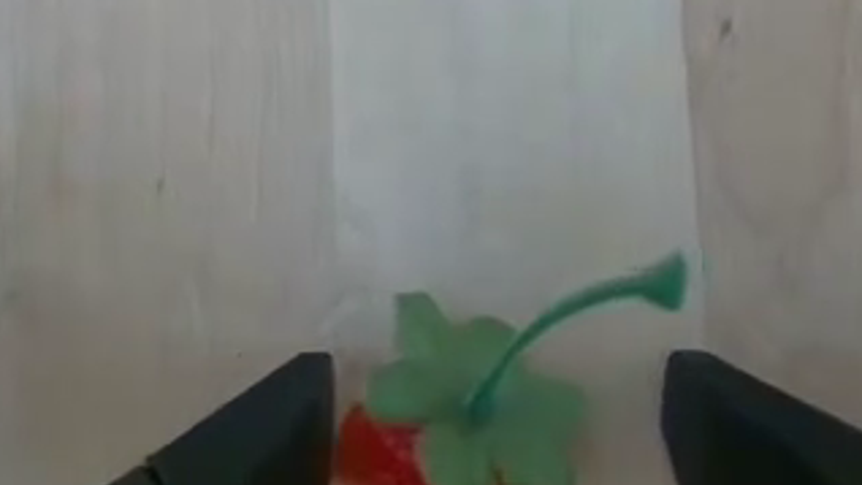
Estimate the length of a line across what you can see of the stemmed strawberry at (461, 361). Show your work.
Real span: about 2.5 cm
Edge pixels: (397, 324), (577, 430)
Apparent span = sqrt((577 - 397)^2 + (430 - 324)^2) = 209 px
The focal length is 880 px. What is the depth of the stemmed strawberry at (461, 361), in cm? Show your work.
Distance = focal length * real span / apparent span = 880 * 2.5 / 209 = 10.5 cm
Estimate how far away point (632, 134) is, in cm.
10.8
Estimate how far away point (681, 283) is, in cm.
10.6
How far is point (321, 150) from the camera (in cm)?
11.4
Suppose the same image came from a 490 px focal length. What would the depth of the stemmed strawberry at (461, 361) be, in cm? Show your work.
Distance = focal length * real span / apparent span = 490 * 2.5 / 209 = 5.9 cm
